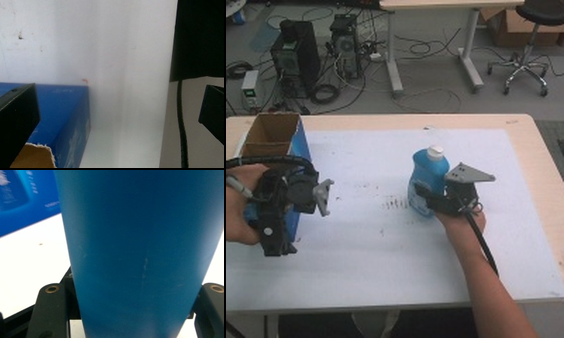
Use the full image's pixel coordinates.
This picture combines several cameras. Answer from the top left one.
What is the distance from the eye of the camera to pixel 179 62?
1.262ft

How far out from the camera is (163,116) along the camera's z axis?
309mm

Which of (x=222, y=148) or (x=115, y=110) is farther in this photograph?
(x=222, y=148)

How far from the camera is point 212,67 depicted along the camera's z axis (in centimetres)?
37.3

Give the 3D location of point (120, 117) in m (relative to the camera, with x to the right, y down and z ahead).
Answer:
(0.015, 0.064, 0.315)

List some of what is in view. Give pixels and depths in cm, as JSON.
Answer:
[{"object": "box", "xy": [63, 106], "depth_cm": 22.1}]

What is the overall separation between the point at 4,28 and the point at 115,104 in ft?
0.79

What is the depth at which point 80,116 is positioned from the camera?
0.24 meters

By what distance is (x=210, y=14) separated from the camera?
339 mm

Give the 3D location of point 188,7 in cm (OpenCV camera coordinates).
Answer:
(15.9, -16.0, 35.1)

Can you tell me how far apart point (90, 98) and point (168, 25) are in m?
0.18

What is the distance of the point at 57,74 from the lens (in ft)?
0.97

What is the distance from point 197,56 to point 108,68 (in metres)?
0.21

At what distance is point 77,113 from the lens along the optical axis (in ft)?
0.74

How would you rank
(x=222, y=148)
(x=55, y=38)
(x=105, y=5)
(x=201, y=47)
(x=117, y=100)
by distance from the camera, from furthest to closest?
(x=222, y=148), (x=201, y=47), (x=117, y=100), (x=55, y=38), (x=105, y=5)

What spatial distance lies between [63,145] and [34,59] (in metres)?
0.18

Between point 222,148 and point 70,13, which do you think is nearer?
point 70,13

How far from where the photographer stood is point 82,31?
26.7 cm
